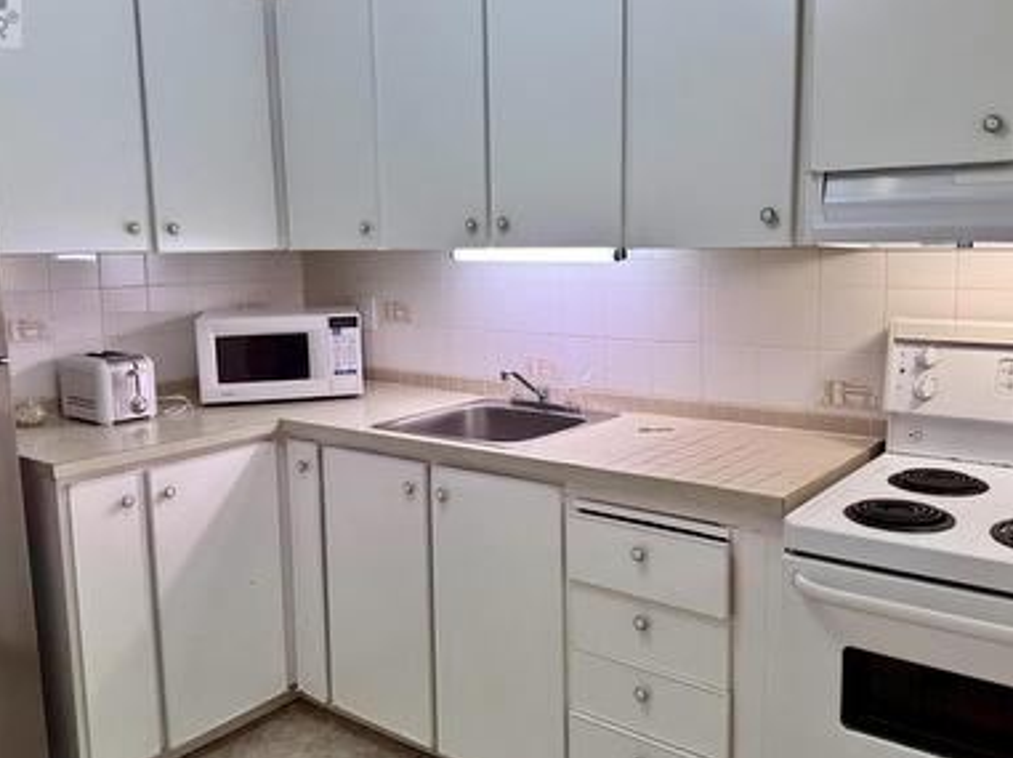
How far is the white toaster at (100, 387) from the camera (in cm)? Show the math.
Edges: (56, 387), (156, 387)
True span ≈ 28.3 cm
Span in the image = 156 - 56 = 100 px
Focal length ≈ 920 px
Distance from the camera = focal length · true span / span in the image = 920 · 28.3 / 100 = 260.4 cm
